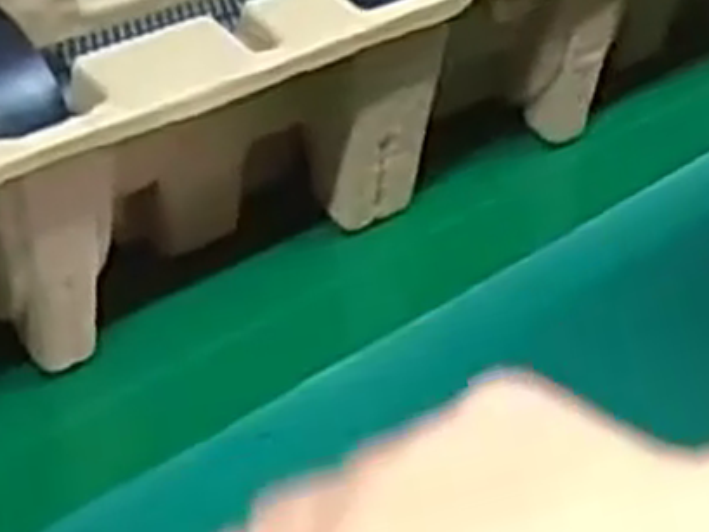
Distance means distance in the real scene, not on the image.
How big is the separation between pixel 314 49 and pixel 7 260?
4.59 inches

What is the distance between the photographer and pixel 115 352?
489mm

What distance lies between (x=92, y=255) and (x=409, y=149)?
13.4cm

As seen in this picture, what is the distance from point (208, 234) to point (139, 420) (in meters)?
0.076

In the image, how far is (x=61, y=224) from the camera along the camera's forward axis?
0.429 metres

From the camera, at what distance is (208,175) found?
0.495 metres

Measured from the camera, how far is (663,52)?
0.647 m

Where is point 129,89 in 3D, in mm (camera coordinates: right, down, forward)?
(-66, -53, 412)

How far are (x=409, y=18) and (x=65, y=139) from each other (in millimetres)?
129

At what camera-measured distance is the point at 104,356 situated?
48.8cm

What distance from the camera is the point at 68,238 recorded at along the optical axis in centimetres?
43.6

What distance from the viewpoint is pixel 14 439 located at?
18.59 inches

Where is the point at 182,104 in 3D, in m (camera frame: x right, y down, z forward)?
(-0.051, -0.049, 0.417)

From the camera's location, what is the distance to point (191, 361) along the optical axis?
49.8cm

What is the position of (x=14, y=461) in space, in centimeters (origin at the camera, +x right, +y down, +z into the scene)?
(-11.2, 6.5, 47.0)

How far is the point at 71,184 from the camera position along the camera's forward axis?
16.50 inches
